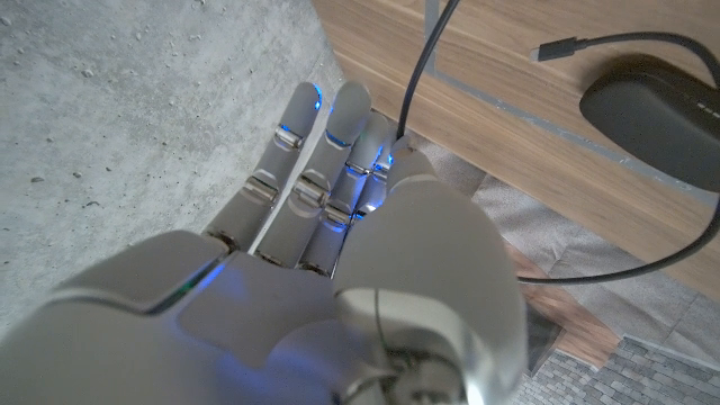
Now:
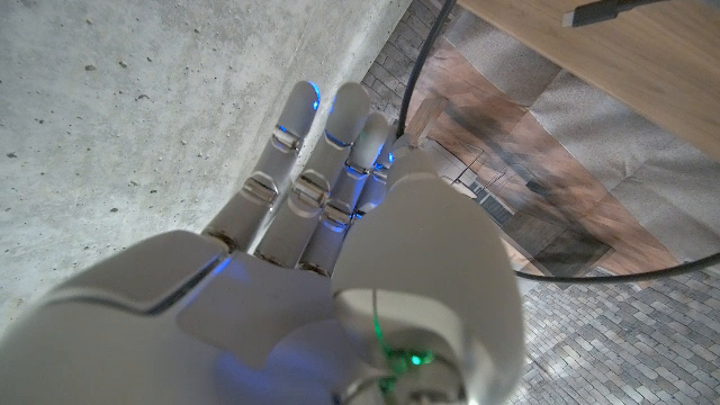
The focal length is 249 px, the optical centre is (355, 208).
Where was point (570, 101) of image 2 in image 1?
[499, 198]
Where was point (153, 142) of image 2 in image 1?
[93, 247]
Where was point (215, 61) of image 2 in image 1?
[180, 167]
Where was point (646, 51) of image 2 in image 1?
[541, 166]
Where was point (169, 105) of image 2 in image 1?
[121, 209]
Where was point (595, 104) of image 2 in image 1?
[518, 200]
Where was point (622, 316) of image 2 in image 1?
[590, 401]
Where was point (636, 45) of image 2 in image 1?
[533, 162]
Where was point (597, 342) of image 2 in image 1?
out of view
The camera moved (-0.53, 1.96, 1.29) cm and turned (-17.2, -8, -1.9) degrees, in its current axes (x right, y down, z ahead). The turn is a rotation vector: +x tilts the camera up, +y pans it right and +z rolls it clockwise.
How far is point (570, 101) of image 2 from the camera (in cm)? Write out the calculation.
Same point in image 1: (499, 198)
Lens distortion: small, but non-square pixels can throw off triangulation
Depth ≈ 47.7 cm
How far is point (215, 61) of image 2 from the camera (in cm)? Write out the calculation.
Same point in image 1: (180, 167)
Lens distortion: small, but non-square pixels can throw off triangulation
Depth ≈ 36.7 cm
